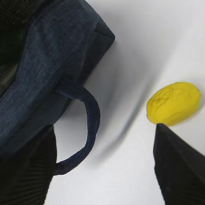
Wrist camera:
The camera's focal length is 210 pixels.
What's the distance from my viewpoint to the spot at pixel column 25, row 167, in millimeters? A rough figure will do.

79 mm

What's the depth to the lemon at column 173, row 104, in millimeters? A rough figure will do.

243 mm

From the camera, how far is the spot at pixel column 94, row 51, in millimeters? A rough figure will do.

302 mm

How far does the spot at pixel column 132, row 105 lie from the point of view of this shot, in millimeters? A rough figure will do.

305 mm

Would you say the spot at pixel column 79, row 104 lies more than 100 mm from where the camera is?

yes

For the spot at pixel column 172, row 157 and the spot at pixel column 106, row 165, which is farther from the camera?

the spot at pixel column 106, row 165

